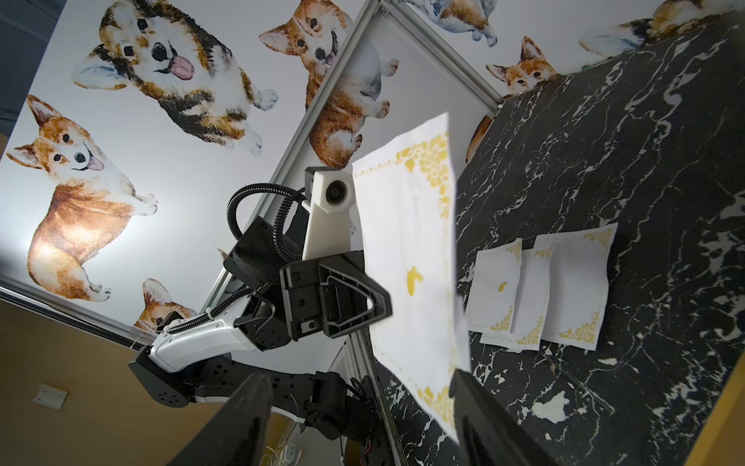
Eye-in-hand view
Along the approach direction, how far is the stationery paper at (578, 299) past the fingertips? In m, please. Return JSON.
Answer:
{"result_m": 0.178}
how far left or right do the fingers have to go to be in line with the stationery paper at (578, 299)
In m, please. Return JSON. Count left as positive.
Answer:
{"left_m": -0.249}
